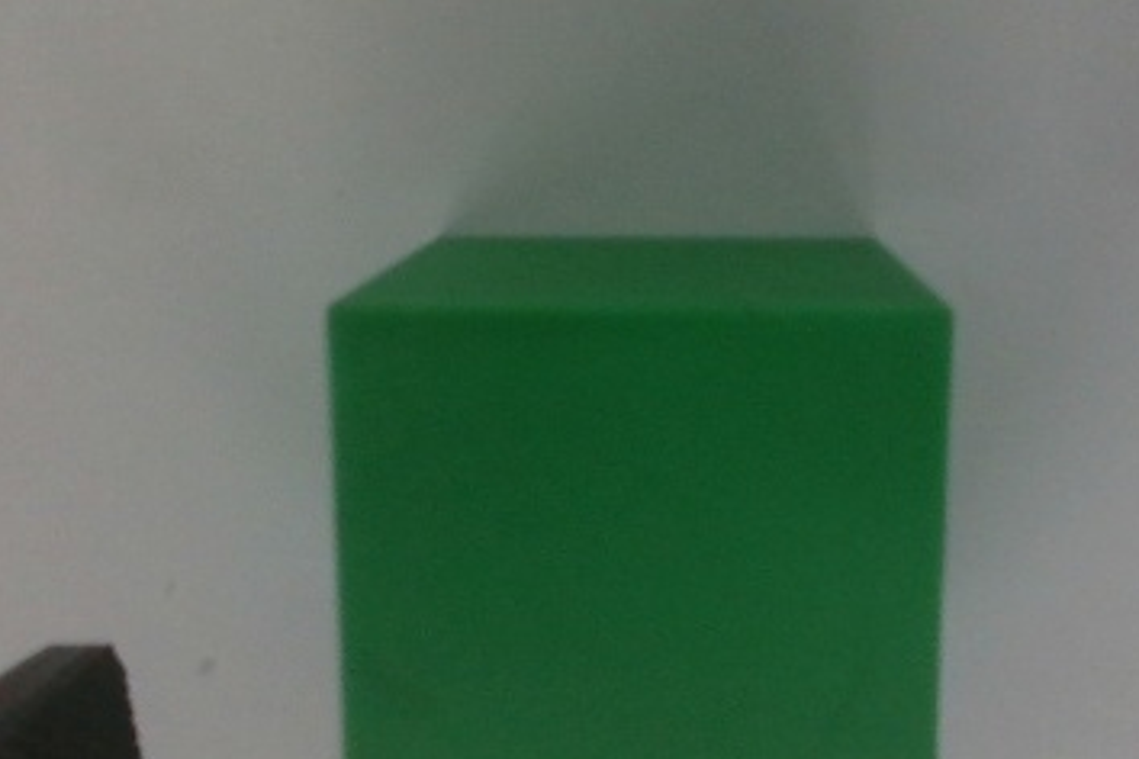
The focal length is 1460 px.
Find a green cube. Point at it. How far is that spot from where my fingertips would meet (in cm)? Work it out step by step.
Where the fingertips would meet: pixel (691, 750), depth ≈ 11.9 cm
Green cube: pixel (638, 413), depth ≈ 11.6 cm
Ahead = object depth - fingertip depth = 11.6 - 11.9 = -0.3 cm
Right of the fingertips ≈ -0.4 cm
Down from the fingertips ≈ -2.8 cm
Straight-line distance = √(ahead² + right² + down²) = √((-0.3)² + (-0.4)² + (-2.8)²) = 2.8 cm
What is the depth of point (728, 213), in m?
0.162
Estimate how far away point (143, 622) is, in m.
0.173
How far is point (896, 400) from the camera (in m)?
0.118
